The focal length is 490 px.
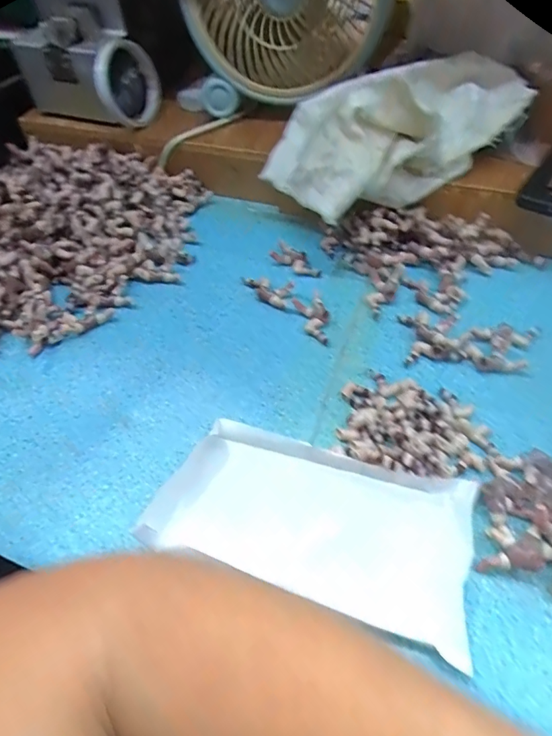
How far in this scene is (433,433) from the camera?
34.7cm

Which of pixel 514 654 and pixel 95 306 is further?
pixel 95 306

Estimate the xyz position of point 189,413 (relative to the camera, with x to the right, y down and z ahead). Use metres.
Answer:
(-0.070, 0.036, 0.388)

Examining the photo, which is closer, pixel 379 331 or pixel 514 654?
pixel 514 654

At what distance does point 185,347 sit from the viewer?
428 mm

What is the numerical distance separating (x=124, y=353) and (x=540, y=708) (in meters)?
0.374

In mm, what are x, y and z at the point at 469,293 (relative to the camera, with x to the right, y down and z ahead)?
(175, -68, 439)

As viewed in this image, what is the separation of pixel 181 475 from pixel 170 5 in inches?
18.81

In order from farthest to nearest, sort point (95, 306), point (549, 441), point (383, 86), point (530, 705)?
1. point (95, 306)
2. point (383, 86)
3. point (549, 441)
4. point (530, 705)

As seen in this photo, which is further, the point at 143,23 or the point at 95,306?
the point at 143,23

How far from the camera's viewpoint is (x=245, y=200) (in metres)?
0.565

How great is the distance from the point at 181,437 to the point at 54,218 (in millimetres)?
254

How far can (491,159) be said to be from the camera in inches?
18.65

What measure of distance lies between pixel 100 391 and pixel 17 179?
9.00 inches

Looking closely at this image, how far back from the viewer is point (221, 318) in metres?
0.442

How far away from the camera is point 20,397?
405 mm

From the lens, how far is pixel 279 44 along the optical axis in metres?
0.482

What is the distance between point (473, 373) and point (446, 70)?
29.0cm

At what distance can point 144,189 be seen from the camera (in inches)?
20.23

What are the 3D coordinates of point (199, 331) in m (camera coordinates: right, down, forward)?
(-0.068, -0.033, 0.434)

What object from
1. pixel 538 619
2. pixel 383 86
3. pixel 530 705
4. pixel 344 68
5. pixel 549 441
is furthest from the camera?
pixel 344 68

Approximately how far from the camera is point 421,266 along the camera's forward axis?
1.553ft

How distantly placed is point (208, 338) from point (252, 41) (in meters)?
0.306
